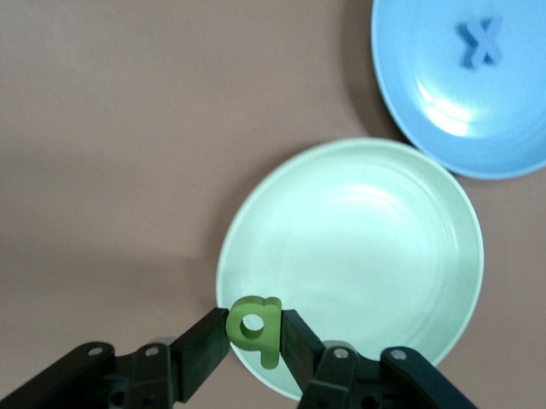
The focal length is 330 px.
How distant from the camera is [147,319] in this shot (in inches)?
9.42

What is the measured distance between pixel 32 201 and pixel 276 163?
0.163m

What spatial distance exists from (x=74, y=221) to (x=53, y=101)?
0.078 metres

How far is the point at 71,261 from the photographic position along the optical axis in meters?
0.224

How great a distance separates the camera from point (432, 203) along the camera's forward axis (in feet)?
0.811

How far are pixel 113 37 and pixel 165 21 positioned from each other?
1.32 inches

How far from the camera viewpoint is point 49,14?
19.7 cm

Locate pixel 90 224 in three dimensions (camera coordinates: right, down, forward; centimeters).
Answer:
(-12.5, 1.1, 22.2)

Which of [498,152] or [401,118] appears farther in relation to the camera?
[498,152]

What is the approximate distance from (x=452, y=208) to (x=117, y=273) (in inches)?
9.72

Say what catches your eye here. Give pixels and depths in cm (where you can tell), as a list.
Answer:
- green letter [254, 326]
- green plate [358, 247]: 25.0 cm

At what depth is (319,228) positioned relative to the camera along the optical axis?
0.242 m

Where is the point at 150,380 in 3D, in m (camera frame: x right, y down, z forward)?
(-0.035, 0.048, 0.092)

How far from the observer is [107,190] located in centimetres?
22.0

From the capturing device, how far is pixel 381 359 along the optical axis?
10.7cm

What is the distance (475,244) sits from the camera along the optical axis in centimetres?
24.5

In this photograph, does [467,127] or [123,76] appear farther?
[467,127]
